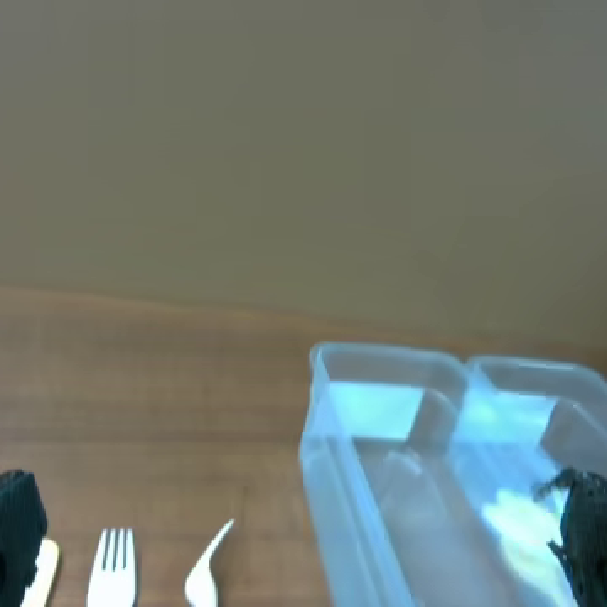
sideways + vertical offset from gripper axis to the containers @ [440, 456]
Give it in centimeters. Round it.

Move the gripper 12cm right and 26cm down.

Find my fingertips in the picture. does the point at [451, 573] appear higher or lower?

The point at [451, 573] is lower in the picture.

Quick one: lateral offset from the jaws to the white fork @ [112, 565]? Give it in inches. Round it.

Estimate: 5in left.

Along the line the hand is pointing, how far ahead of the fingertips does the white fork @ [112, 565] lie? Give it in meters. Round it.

Approximately 0.15m.

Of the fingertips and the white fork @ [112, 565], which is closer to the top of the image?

The fingertips are nearer the top of the image than the white fork @ [112, 565].

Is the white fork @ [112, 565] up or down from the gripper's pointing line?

Go down.

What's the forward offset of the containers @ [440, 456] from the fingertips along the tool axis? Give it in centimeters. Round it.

31cm or so.

